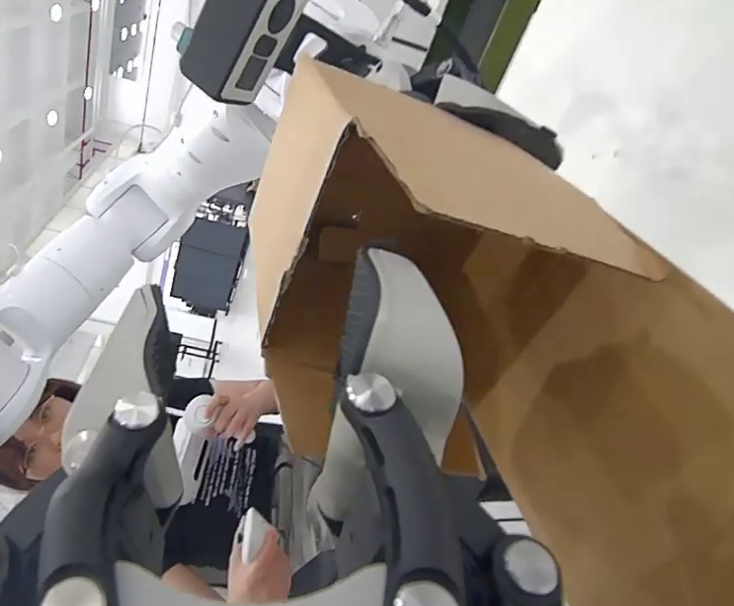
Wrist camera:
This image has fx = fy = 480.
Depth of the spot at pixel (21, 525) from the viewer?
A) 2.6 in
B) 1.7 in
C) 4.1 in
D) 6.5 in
A
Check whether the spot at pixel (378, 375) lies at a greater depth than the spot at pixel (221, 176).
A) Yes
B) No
B
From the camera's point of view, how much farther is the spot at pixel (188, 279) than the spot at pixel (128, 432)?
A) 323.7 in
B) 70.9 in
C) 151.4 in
C
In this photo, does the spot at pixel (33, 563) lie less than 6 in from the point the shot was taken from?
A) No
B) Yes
B
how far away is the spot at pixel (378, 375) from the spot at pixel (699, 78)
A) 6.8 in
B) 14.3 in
B
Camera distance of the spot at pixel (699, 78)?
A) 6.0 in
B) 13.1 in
B
